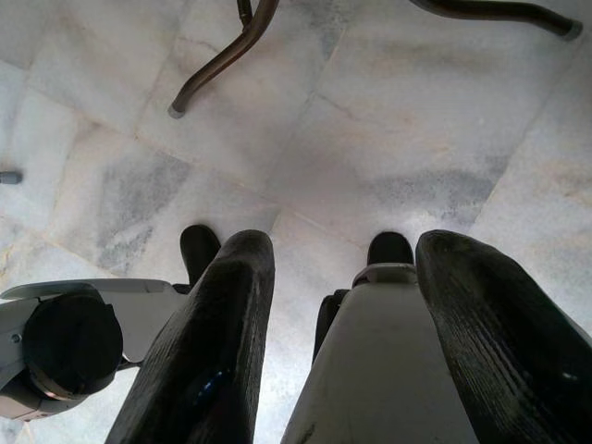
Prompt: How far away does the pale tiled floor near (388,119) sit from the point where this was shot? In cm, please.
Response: Approximately 60.4 cm.

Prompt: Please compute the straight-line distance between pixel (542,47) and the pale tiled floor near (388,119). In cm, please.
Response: Approximately 24.5 cm.

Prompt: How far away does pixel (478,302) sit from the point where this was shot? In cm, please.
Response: Estimated at 6.8 cm.

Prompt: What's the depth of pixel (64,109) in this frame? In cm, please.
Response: 73.7 cm, roughly.

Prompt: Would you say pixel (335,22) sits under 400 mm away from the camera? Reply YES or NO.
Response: NO

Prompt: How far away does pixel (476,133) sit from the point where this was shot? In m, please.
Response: It's 0.576 m away.

